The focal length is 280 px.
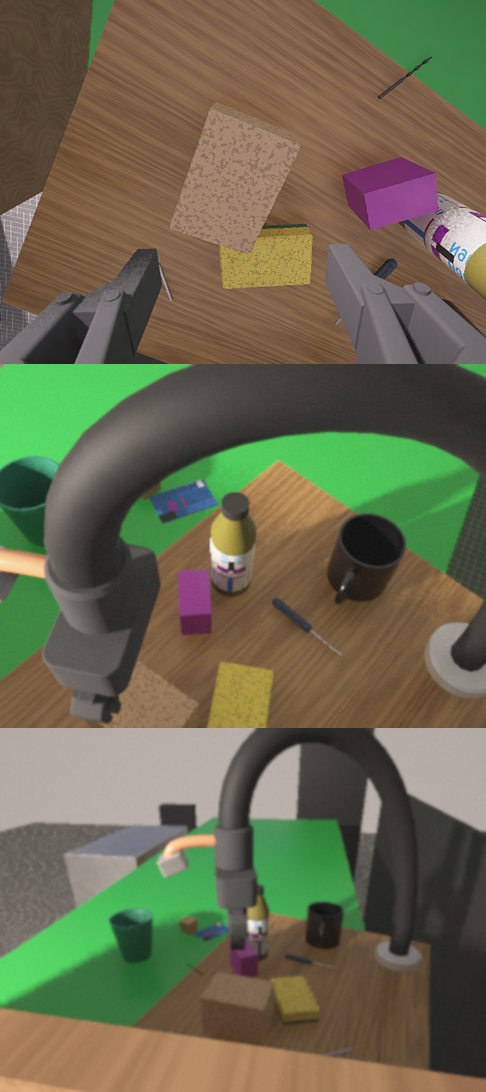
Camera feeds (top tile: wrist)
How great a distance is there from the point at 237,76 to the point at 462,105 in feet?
0.702

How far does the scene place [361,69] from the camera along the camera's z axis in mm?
248

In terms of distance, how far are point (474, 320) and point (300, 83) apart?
382 millimetres

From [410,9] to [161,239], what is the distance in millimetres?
317

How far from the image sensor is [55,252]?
305 mm

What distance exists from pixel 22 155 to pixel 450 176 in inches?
26.27

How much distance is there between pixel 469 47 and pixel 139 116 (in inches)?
11.87

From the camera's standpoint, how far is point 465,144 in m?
0.273

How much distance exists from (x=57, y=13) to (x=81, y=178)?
430mm

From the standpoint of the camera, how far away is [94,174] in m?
0.275

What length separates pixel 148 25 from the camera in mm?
233

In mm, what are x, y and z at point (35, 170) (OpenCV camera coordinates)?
(-421, -22, 562)

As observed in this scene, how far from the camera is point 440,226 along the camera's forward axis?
0.778 feet

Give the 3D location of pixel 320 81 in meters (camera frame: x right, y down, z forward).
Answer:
(0.070, -0.090, 0.250)

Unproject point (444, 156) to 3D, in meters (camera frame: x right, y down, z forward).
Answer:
(0.203, -0.025, 0.277)

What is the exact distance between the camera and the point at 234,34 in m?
0.236

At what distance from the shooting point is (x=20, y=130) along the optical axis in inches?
19.40

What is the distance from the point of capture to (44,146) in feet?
1.882
